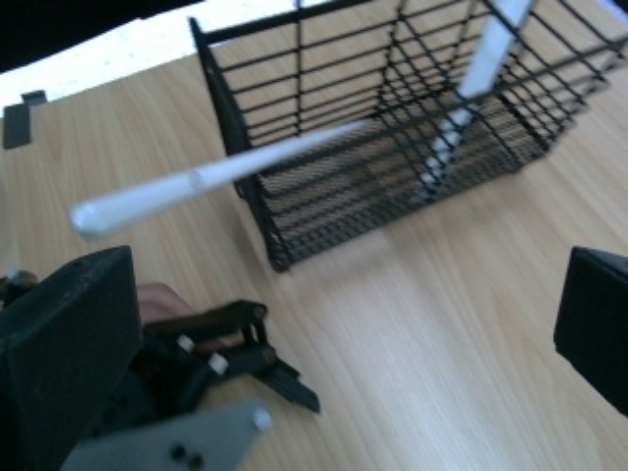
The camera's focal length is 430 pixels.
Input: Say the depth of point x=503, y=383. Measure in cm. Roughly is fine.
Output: 25
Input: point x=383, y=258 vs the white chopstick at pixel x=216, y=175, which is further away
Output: point x=383, y=258
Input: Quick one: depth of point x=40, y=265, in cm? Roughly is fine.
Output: 28
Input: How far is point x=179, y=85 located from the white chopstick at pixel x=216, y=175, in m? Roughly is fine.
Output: 0.28
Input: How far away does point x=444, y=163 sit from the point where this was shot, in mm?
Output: 256
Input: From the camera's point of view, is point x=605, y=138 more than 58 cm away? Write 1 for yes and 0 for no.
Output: 0
